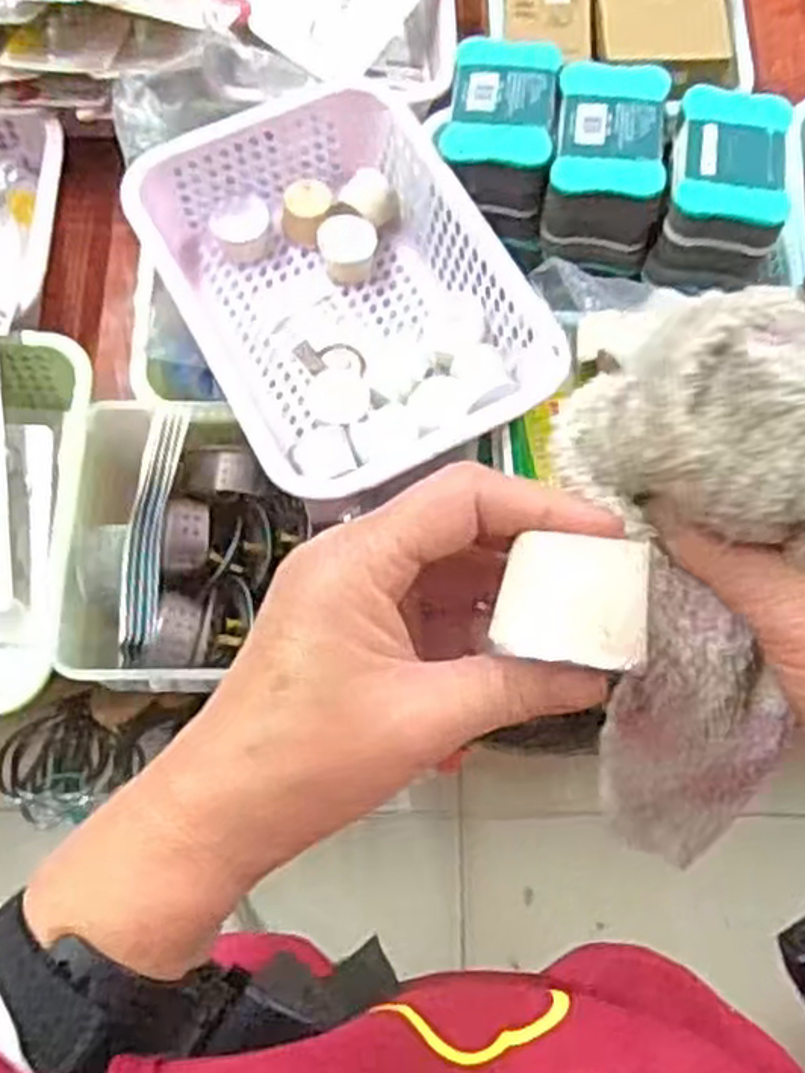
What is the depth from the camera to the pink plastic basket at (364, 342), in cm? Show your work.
Edges: (248, 108), (443, 455)
Real span parallel to the image plane: about 29.2 cm
Span in the image = sqrt((443 - 248)^2 + (455 - 108)^2) = 398 px
Focal length: about 1010 px
Depth = focal length * real span / span in the image = 1010 * 29.2 / 398 = 74.1 cm
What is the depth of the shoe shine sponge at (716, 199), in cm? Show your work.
Edges: (742, 91), (698, 290)
Real span parallel to the image plane: about 15.0 cm
Span in the image = sqrt((742 - 698)^2 + (290 - 91)^2) = 204 px
Depth = focal length * real span / span in the image = 1010 * 15.0 / 204 = 74.3 cm
